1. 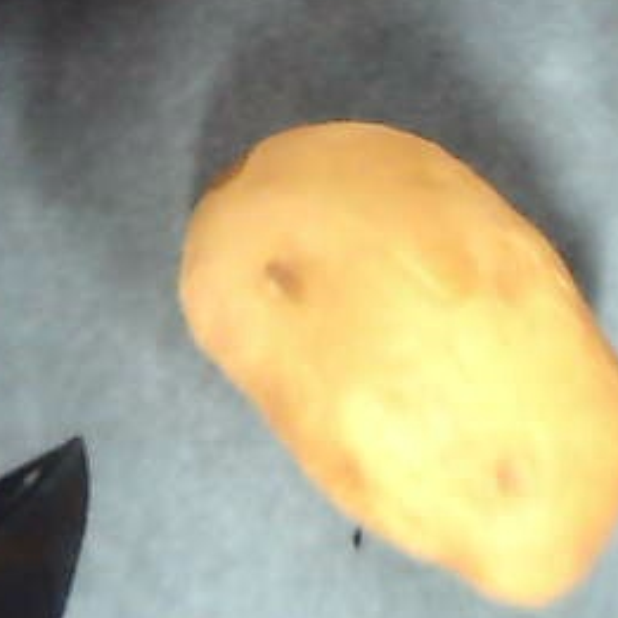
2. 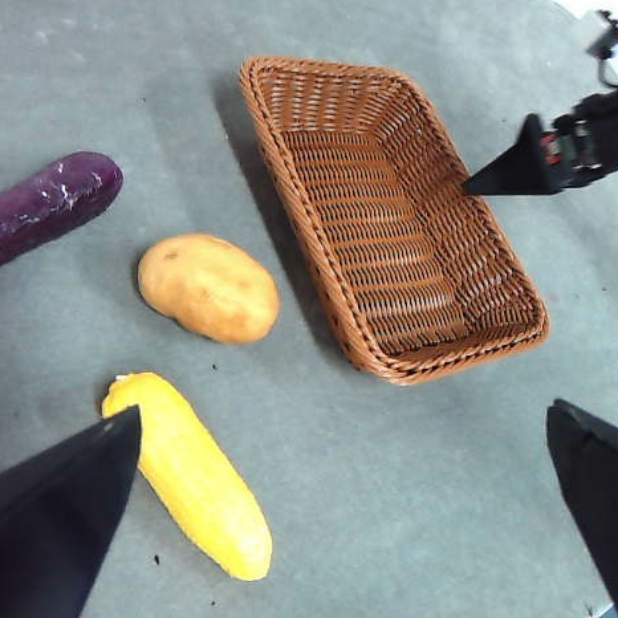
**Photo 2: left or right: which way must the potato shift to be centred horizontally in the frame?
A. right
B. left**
A

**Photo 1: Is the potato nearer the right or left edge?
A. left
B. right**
B

